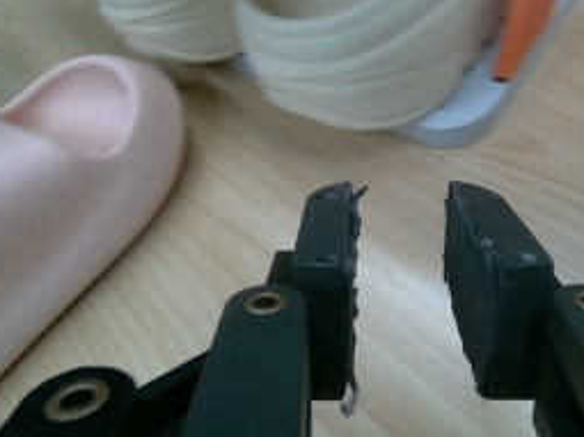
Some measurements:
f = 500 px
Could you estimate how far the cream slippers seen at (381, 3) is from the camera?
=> It's about 5.9 inches away.
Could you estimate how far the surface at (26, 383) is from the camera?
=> It's about 8.5 inches away.
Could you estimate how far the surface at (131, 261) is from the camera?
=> It's about 8.8 inches away.
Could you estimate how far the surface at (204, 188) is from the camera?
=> It's about 9.0 inches away.
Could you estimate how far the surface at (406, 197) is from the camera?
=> It's about 7.4 inches away.
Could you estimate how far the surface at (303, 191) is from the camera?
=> It's about 8.2 inches away.
